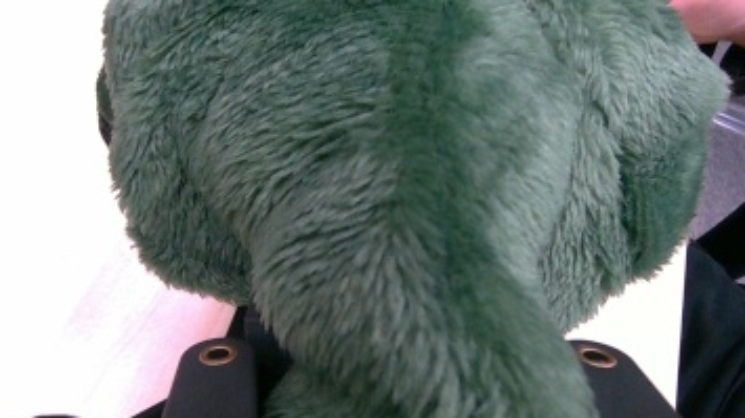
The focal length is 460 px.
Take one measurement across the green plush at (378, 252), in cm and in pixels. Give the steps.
Physical span ≈ 11.0 cm
Edge pixels: (139, 252), (670, 252)
Span in the image = 670 − 139 = 531 px
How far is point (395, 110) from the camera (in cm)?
7.2
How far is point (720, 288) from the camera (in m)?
0.379
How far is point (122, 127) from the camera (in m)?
0.087
